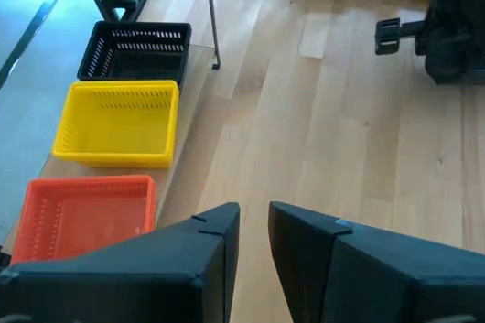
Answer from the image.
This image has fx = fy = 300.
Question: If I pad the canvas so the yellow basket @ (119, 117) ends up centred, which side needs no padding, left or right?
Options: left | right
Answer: right

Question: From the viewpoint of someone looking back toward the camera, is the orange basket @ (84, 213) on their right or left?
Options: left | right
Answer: right

